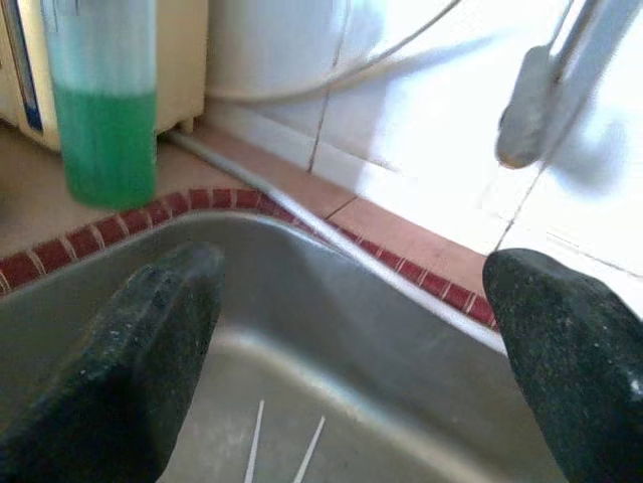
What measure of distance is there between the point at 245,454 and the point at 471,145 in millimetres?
310

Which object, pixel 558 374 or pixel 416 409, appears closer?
pixel 558 374

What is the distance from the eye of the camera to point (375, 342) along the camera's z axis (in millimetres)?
333

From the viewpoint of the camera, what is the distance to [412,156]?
1.160 ft

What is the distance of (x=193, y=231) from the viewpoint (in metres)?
0.329

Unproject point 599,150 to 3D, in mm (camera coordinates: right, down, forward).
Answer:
(198, -60, 285)

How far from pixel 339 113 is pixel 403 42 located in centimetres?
9.5

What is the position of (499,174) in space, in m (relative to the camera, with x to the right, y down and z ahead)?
(0.144, -0.049, 0.324)

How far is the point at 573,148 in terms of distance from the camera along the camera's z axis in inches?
11.50

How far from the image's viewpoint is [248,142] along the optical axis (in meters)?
0.432

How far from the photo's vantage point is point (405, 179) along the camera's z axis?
1.196 feet

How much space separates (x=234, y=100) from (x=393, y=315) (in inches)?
10.61

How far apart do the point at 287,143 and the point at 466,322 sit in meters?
0.243

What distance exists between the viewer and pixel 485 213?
34.2cm

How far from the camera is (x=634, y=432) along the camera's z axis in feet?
0.186

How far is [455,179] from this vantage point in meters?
0.343

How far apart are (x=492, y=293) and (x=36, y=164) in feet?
1.095

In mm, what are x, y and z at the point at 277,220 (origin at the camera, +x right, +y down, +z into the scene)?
(-38, -12, 340)

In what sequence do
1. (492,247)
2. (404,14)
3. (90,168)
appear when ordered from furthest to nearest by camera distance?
(492,247) → (404,14) → (90,168)

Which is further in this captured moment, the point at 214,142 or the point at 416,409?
the point at 214,142

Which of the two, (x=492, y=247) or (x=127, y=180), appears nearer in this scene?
(x=127, y=180)

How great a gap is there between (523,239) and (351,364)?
183 mm

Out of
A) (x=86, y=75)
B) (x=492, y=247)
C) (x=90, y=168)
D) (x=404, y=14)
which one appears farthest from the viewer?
(x=492, y=247)
